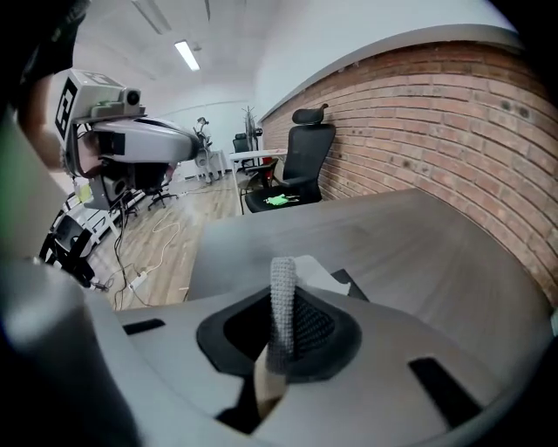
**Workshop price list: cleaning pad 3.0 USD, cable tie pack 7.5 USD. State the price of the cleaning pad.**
The cleaning pad costs 3.0 USD.

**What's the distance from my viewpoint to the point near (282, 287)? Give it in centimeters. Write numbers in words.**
nine centimetres

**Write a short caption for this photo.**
Robot's view of an office workspace

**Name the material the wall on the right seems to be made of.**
Reddish brick

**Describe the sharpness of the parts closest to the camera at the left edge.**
Blurry and out of focus

